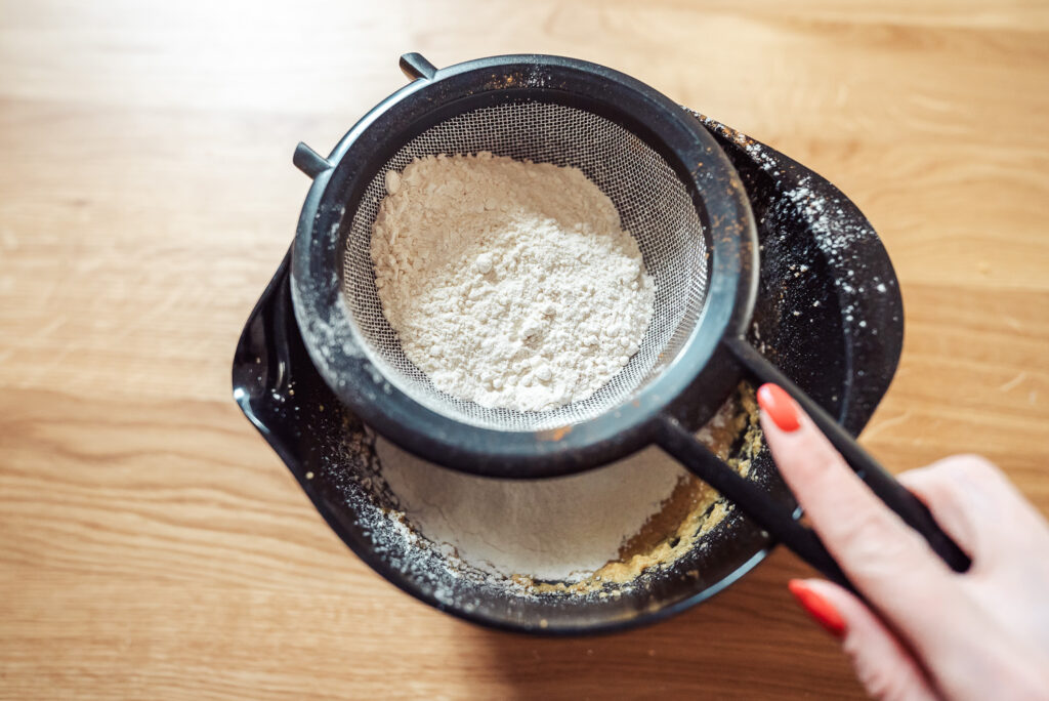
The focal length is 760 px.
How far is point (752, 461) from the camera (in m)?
0.27
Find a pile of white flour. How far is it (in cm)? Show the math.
Pixel: (533, 512)
Endpoints: (401, 506), (657, 512)
Span in the image = √((657 − 401)² + (512 − 506)²) = 256 px
Real span ≈ 9.3 cm
Distance from the camera = focal length × real span / span in the image = 760 × 9.3 / 256 = 27.6 cm
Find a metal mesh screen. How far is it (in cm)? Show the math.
Pixel: (639, 215)
Endpoints: (346, 300), (693, 206)
Span in the image = √((693 − 346)² + (300 − 206)²) = 360 px
Real span ≈ 13.3 cm
Distance from the camera = focal length × real span / span in the image = 760 × 13.3 / 360 = 28.1 cm
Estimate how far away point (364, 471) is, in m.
0.27
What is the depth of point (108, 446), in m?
0.33
